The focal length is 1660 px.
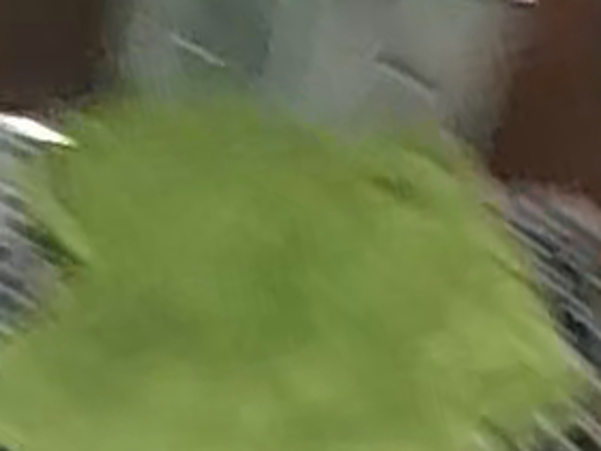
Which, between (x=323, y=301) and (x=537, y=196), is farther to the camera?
(x=537, y=196)

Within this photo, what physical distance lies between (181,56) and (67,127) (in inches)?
1.96

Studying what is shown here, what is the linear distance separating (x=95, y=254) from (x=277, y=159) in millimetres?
66

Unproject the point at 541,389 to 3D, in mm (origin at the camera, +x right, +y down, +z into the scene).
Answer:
(76, 52, 531)

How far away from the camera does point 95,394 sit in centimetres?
48.3

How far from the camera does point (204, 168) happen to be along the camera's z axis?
535 mm

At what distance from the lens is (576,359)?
1.810ft

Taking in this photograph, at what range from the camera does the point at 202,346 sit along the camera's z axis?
0.50 meters

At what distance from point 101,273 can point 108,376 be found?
5.0cm

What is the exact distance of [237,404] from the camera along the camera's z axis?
499 millimetres

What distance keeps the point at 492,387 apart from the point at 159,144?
13.4 cm

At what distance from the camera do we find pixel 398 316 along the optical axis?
51.9cm

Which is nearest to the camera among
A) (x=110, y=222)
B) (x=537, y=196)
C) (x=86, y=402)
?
(x=86, y=402)

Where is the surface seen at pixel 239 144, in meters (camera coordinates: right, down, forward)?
(-0.020, -0.026, 0.539)

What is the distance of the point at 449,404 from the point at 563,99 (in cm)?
46.4

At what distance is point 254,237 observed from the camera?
520 millimetres

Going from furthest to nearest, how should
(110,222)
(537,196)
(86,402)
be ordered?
1. (537,196)
2. (110,222)
3. (86,402)

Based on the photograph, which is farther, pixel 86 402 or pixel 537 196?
pixel 537 196

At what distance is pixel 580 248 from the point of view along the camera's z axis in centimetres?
59.0

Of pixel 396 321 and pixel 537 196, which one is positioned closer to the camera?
pixel 396 321

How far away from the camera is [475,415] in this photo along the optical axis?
0.52 metres

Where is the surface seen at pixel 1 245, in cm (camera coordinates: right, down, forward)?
(-10.0, 0.7, 55.1)
